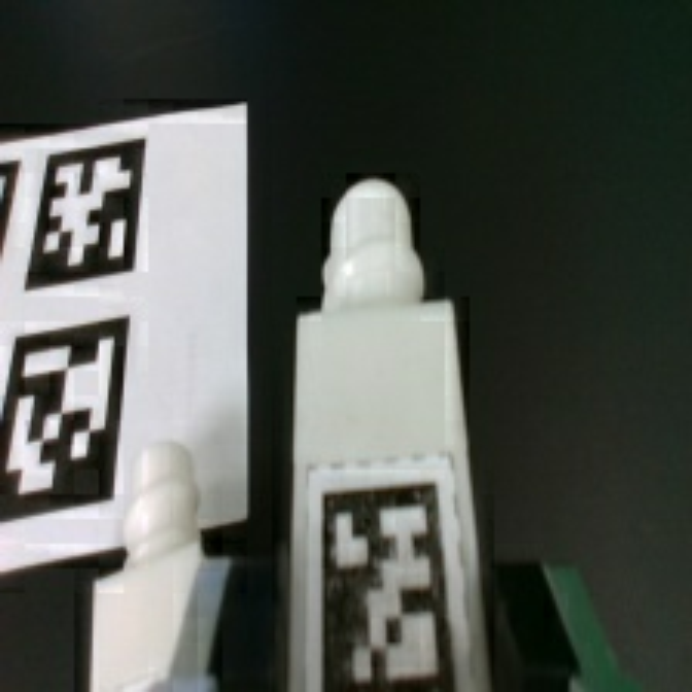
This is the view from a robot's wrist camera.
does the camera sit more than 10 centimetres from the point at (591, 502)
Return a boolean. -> true
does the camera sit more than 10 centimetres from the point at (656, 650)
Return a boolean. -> true
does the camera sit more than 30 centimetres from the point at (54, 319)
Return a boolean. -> false
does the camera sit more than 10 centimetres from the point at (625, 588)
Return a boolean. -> true
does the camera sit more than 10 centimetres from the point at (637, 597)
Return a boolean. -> true
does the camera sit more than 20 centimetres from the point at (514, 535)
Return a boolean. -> false
